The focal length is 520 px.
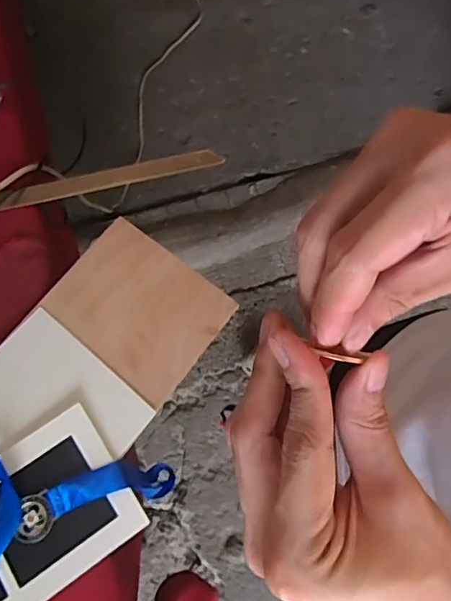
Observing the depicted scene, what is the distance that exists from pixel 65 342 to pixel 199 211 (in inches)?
35.32

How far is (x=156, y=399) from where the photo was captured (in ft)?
2.053

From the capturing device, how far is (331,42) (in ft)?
5.324

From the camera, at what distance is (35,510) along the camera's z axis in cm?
58.8

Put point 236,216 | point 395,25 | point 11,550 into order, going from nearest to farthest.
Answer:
point 11,550 → point 236,216 → point 395,25

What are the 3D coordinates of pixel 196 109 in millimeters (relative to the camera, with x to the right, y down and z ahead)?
(-89, -589, 1547)

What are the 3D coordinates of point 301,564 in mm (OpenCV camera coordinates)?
(27, 94, 196)

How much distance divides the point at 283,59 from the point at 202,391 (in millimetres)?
1061

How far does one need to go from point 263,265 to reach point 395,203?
4.138 ft

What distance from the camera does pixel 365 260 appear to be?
18.0 centimetres

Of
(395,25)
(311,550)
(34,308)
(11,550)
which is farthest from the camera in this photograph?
(395,25)

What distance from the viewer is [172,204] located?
4.819 feet

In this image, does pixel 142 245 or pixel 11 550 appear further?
pixel 142 245

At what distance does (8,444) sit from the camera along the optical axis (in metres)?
0.604

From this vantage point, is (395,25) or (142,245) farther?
(395,25)

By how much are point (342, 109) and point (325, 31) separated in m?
0.324

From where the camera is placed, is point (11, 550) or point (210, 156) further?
point (210, 156)

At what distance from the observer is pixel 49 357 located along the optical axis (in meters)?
0.631

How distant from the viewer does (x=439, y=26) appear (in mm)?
1608

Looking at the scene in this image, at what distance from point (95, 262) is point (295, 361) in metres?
0.496

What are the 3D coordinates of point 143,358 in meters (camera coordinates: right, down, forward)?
(-0.100, 0.068, 0.636)

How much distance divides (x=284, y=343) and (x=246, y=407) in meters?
0.036

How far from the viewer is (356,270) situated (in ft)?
0.597
